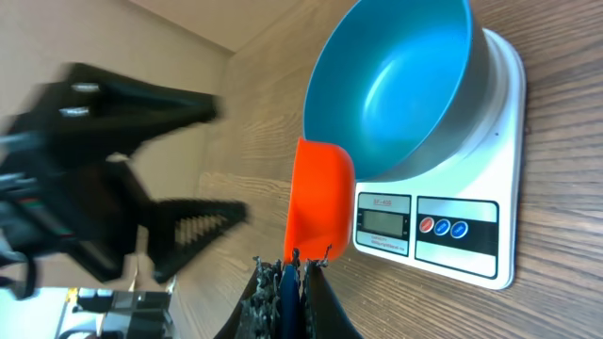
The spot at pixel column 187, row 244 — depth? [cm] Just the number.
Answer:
21.3
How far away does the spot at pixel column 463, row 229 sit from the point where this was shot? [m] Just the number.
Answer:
0.235
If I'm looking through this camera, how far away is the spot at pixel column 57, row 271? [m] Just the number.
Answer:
0.768
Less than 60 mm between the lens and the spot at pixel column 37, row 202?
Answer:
No
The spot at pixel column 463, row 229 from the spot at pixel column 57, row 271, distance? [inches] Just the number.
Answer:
36.8
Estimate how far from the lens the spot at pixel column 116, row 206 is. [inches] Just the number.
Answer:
6.8
